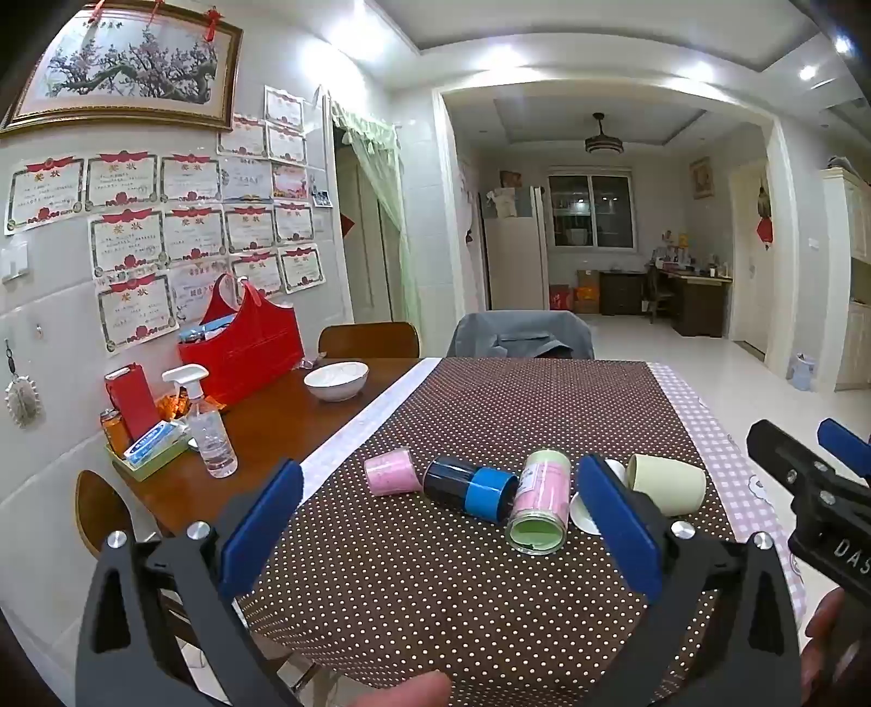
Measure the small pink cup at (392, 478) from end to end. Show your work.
Real size ≈ 5.9 cm
Endpoints: (383, 453), (398, 494)
Size in the image = √((398 - 383)² + (494 - 453)²) = 44 px
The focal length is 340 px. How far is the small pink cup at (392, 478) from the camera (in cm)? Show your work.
Distance from the camera = focal length × real size / size in the image = 340 × 5.9 / 44 = 45.6 cm
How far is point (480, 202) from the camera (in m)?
3.68
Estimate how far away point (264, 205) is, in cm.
111.7
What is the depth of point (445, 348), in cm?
273.2
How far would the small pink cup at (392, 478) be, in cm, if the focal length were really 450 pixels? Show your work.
Distance from the camera = focal length × real size / size in the image = 450 × 5.9 / 44 = 60.3 cm
